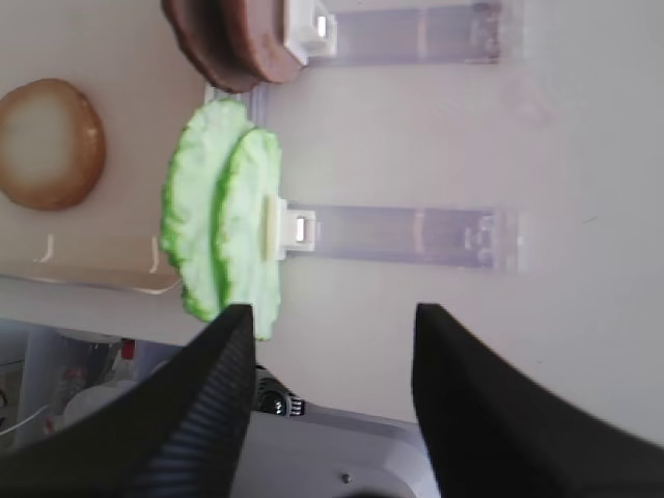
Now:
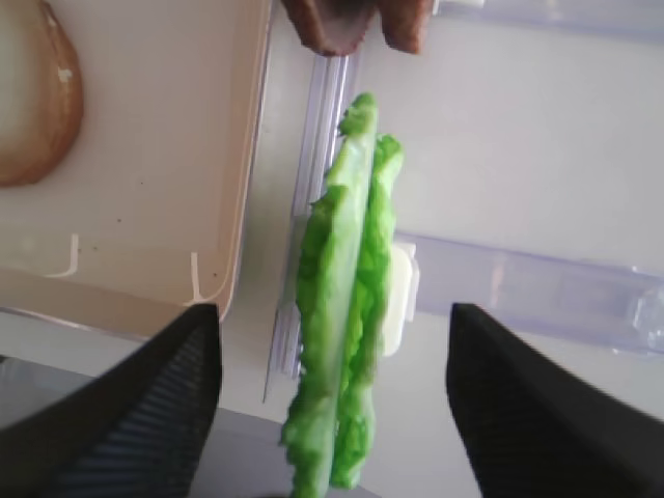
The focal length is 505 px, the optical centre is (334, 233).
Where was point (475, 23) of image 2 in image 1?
[335, 65]
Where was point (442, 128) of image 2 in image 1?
[323, 132]
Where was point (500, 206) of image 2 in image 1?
[367, 178]
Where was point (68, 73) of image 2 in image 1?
[95, 130]
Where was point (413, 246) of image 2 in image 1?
[312, 212]
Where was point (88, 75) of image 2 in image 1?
[108, 132]
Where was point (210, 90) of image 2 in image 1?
[180, 130]
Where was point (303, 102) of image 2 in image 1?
hidden
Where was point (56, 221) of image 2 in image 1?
[89, 228]
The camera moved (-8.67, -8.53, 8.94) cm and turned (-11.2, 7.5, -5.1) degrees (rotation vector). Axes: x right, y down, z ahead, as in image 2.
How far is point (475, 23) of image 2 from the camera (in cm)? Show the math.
Same point in image 1: (335, 65)
Lens distortion: small
Without the rotation = (335, 65) rotated by (11.2, -7.5, 5.1) degrees = (287, -58)
Shift in x = 287 − 475 = -188 px
Pixels from centre = 287 − 334 = -47 px
Depth = (focal length × move right − pixels from centre × move ahead) ÷ shift = (505 × (-8.67) − (-47) × 8.94) ÷ (-188) = (-4378.35 − (-420.18)) ÷ (-188) = -3958.17 ÷ (-188) = 21.1 cm
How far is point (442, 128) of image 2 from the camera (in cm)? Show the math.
Same point in image 1: (323, 132)
Lens distortion: small
Without the rotation = (323, 132) rotated by (11.2, -7.5, 5.1) degrees = (268, 18)
Shift in x = 268 − 442 = -174 px
Pixels from centre = 268 − 334 = -66 px
Depth = (focal length × move right − pixels from centre × move ahead) ÷ shift = (505 × (-8.67) − (-66) × 8.94) ÷ (-174) = (-4378.35 − (-590.04)) ÷ (-174) = -3788.31 ÷ (-174) = 21.8 cm
